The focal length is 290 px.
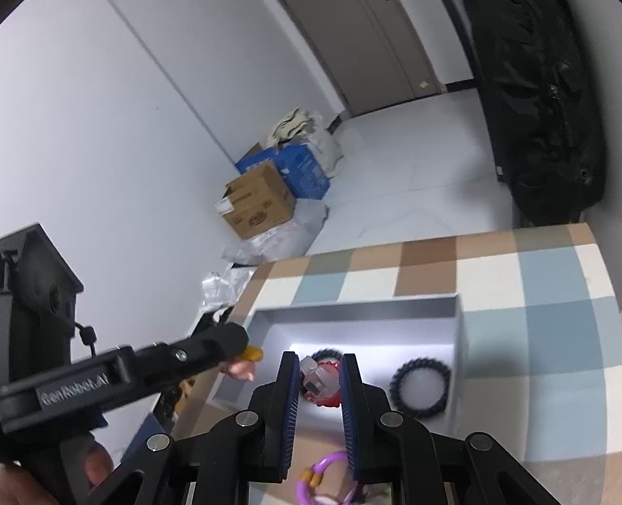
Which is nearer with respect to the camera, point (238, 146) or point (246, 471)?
point (246, 471)

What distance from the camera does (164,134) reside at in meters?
1.083

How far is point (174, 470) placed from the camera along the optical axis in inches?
2.09

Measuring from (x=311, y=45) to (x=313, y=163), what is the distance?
1.415 meters

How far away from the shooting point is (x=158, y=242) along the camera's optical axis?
3.395ft

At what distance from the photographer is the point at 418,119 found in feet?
5.794

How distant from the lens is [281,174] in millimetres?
1316

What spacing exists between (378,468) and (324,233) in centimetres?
120.7

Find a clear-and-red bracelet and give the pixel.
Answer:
[321, 379]

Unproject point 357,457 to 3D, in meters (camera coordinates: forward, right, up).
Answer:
(0.059, 0.011, -0.051)

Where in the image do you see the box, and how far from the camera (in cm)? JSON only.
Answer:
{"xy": [359, 309], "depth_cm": 21.8}

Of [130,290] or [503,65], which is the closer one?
[503,65]

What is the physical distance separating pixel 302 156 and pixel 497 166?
88.2 cm

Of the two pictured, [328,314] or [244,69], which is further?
[244,69]

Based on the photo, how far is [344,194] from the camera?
142.2cm

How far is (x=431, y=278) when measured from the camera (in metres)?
0.271

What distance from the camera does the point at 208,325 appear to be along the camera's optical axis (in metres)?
1.100

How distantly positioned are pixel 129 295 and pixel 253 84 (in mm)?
1397

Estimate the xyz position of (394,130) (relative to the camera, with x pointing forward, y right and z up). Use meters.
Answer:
(1.788, 0.543, 0.831)
